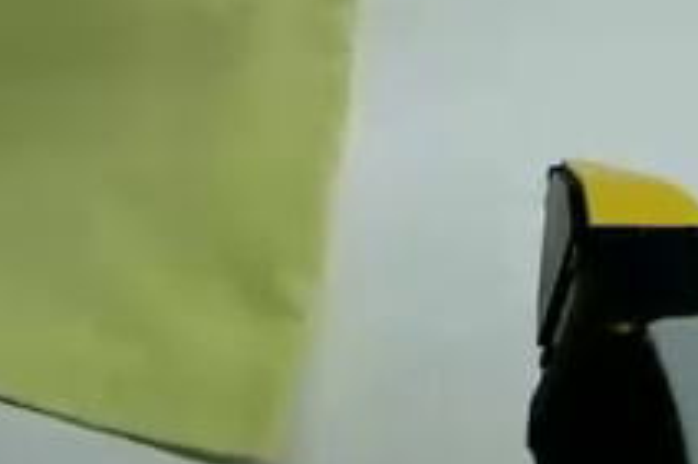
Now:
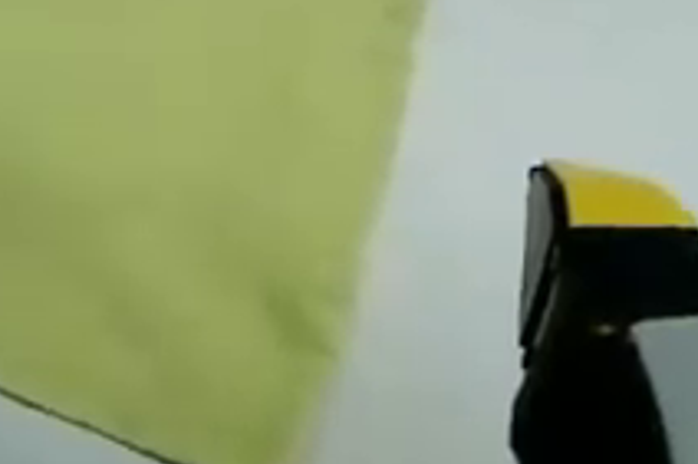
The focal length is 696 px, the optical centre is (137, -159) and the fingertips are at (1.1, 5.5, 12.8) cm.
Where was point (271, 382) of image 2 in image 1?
[247, 355]
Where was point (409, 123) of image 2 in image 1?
[354, 99]
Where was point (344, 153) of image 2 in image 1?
[293, 130]
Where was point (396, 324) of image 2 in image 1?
[363, 289]
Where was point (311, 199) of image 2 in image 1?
[265, 176]
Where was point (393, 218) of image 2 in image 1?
[346, 190]
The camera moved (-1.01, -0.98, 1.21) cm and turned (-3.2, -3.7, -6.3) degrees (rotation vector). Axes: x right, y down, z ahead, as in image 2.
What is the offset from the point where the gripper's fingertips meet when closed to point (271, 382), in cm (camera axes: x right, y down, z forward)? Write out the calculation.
In image 1: (247, 355)
Lens distortion: too large to triangulate
Depth ≈ 13.1 cm
Right of the camera ≈ 3.3 cm
Down from the camera ≈ 13.4 cm
Offset = (right, down, depth) - fingertips = (3.3, 13.4, 13.1) - (1.1, 5.5, 12.8) = (2.2, 7.9, 0.3) cm
Would the fingertips close on that exact spot? no
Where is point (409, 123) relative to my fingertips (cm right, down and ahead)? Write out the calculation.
In image 1: (354, 99)
Lens distortion: too large to triangulate
Depth ≈ 17.6 cm
Right of the camera ≈ 7.8 cm
Down from the camera ≈ 8.1 cm
Offset = (right, down, depth) - fingertips = (7.8, 8.1, 17.6) - (1.1, 5.5, 12.8) = (6.7, 2.6, 4.8) cm
Would the fingertips close on that exact spot? no
